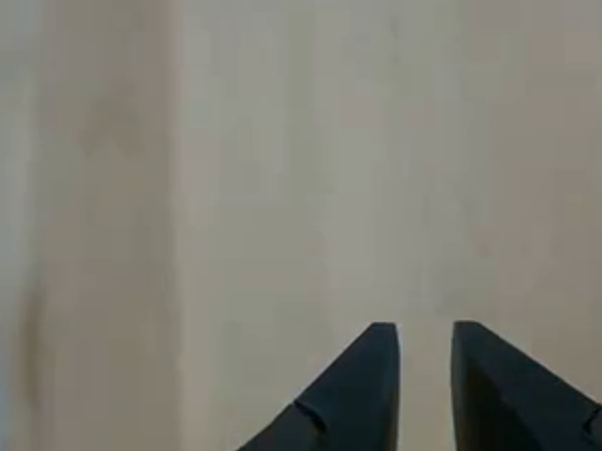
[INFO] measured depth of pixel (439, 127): 198 mm.
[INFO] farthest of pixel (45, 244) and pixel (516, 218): Pixel (45, 244).
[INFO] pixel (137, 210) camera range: 216 mm.
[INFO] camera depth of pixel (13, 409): 212 mm.
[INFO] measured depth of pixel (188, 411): 199 mm.
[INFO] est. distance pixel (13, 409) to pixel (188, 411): 59 mm.
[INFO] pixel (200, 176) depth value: 213 mm.
